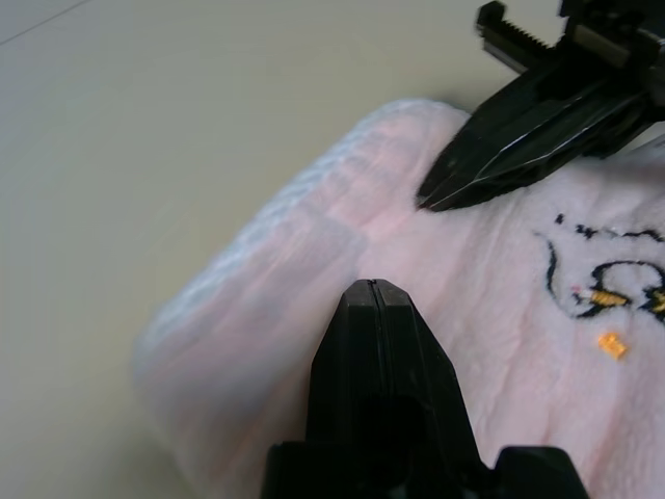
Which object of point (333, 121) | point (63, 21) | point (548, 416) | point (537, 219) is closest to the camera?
point (548, 416)

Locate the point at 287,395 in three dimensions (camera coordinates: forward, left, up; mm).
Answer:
(114, 12, -38)

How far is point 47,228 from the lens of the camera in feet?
0.584

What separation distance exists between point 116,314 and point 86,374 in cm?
2.3

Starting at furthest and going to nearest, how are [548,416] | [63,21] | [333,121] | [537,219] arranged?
[63,21], [333,121], [537,219], [548,416]

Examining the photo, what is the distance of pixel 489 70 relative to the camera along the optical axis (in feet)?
0.766

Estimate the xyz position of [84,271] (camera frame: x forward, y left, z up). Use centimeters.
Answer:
(16.3, 9.8, -0.6)

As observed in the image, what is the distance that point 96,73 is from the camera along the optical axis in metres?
0.251

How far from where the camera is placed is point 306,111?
0.718ft

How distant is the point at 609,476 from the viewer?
0.101 metres

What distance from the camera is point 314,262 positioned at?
0.436 ft

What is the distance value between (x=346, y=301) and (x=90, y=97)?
0.722ft

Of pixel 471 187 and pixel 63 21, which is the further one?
pixel 63 21

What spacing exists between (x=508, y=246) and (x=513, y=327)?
0.095ft

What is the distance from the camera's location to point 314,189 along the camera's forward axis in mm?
149

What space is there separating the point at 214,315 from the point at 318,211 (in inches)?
1.93

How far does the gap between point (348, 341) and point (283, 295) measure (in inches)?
1.70

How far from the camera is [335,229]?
14.0 cm

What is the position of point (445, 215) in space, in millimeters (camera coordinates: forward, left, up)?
(145, -40, 14)

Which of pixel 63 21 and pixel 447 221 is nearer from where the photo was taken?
pixel 447 221

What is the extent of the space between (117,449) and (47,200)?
0.407 feet

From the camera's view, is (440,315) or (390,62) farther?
(390,62)

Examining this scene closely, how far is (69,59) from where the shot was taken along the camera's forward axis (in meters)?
0.262
